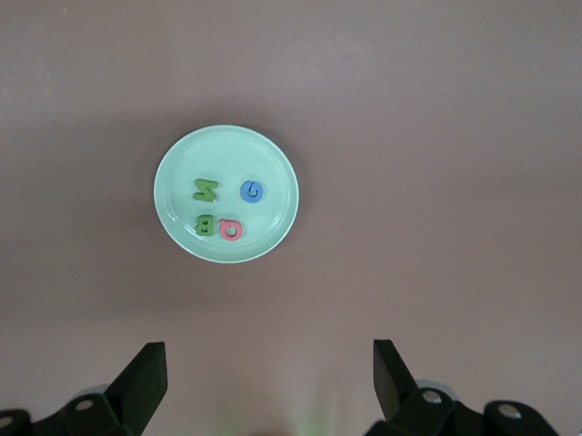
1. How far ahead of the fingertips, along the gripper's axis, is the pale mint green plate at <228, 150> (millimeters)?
337
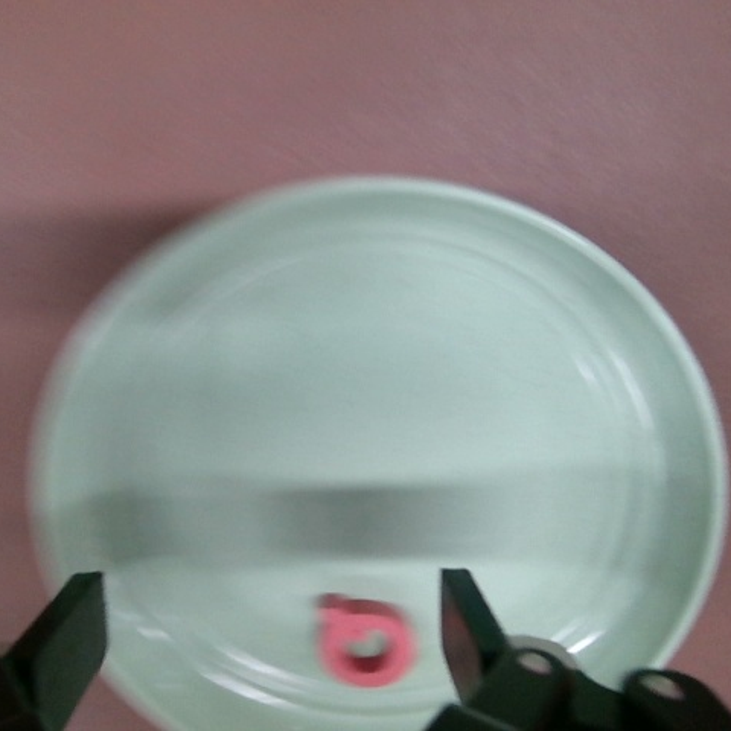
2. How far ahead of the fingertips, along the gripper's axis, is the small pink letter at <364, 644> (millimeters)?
35
